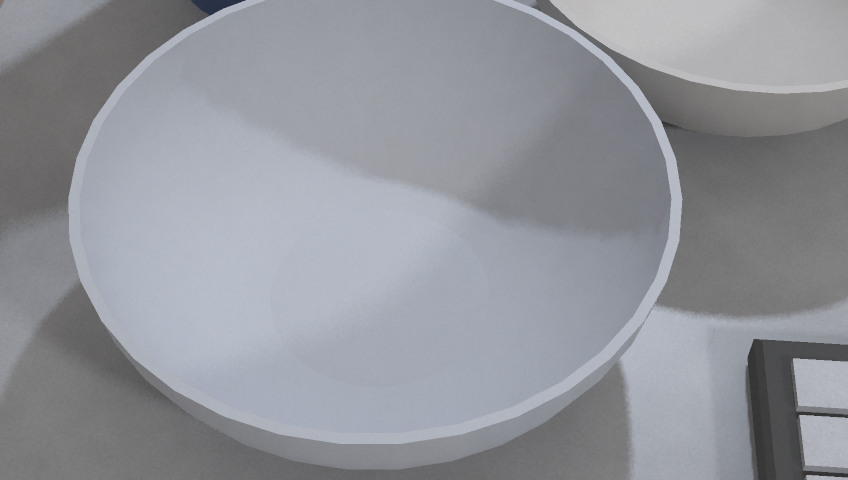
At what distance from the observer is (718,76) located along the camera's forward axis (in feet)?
1.597

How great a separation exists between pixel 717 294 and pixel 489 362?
0.079 meters

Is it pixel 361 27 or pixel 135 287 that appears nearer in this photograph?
pixel 135 287

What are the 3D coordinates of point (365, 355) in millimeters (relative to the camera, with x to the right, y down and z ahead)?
(-18, 35, 412)

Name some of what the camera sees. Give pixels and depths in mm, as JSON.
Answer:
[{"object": "bowl", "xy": [375, 224], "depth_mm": 444}]

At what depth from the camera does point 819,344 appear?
15.90 inches

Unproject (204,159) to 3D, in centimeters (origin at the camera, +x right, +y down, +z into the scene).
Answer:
(-6.9, -2.5, 43.5)

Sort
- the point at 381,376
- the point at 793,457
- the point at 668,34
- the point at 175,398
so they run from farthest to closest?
the point at 668,34 > the point at 381,376 > the point at 793,457 > the point at 175,398

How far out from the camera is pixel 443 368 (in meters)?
0.409

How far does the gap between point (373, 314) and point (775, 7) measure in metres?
0.202

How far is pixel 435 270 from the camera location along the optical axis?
432mm

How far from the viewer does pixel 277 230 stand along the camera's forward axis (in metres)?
0.440

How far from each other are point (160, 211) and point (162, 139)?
0.074 ft

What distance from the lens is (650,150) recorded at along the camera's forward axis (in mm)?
399

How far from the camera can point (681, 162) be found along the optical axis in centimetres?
46.7

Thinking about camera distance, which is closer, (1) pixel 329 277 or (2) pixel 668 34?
(1) pixel 329 277

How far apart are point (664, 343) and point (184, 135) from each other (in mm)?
162

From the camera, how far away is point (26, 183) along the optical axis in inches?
18.06
